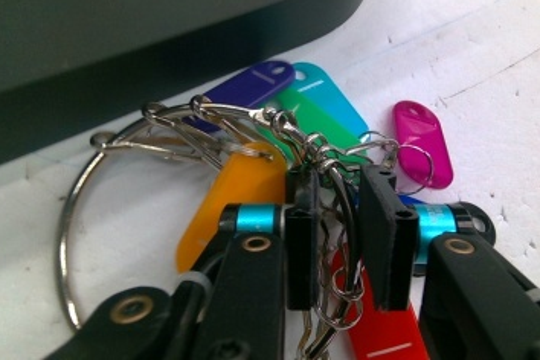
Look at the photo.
### Please tell me the depth of the magenta tag at pixel (420, 138) as seen from the camera. I need it in centimeters.
13.7cm

### Give me the longest visible dimension of the magenta tag at pixel (420, 138). I need it in centimeters.
4.0cm

